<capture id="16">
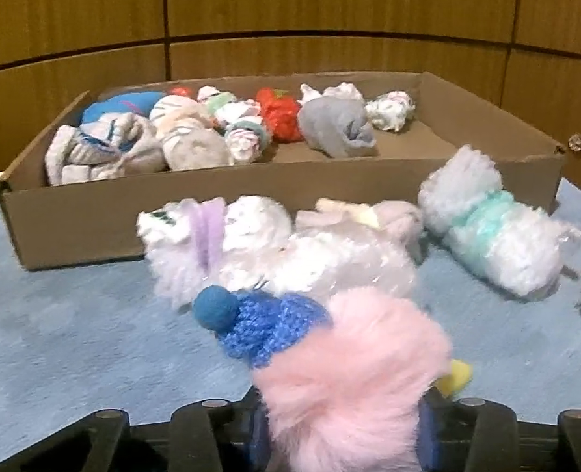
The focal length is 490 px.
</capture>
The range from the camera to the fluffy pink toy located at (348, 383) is 130 mm.
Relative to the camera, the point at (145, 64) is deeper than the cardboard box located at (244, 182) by 169 mm.
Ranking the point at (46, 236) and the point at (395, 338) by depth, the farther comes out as the point at (46, 236).
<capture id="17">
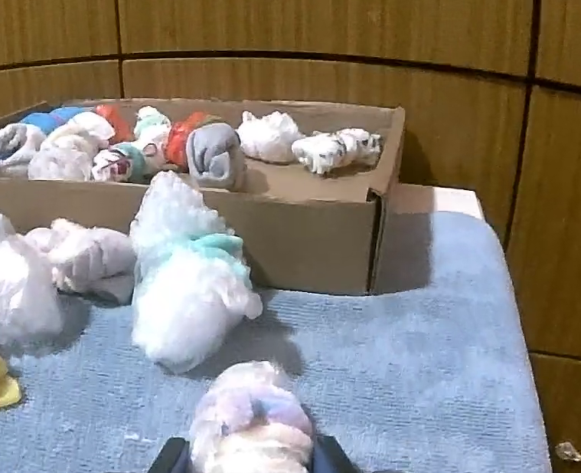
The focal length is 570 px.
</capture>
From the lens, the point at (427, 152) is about 433 mm away.
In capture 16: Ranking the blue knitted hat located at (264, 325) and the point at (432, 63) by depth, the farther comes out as the point at (432, 63).
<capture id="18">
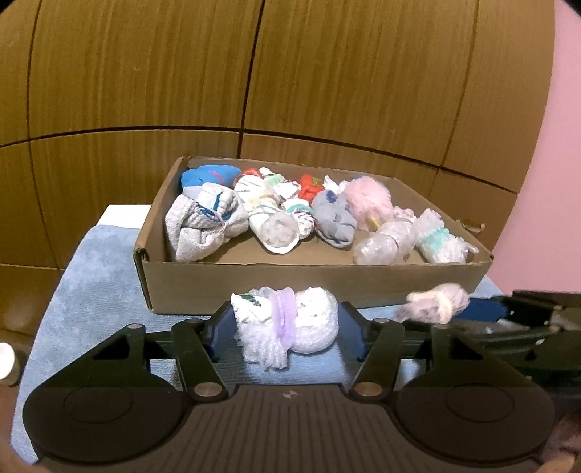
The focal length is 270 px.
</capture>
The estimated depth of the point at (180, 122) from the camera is 299 mm.
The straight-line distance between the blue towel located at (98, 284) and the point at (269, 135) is 269 mm.
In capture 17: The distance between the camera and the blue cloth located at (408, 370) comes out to 200 mm.
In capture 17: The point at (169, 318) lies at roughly 182 mm from the camera.
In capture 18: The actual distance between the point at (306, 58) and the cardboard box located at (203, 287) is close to 294 mm.
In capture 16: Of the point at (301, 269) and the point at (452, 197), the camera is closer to the point at (301, 269).
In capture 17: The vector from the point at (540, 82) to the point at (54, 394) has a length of 386 mm.
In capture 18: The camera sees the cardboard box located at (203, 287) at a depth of 171 mm.
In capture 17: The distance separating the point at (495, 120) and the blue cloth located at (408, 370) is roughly 275 mm.
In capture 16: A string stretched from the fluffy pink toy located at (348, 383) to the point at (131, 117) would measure 245 mm.
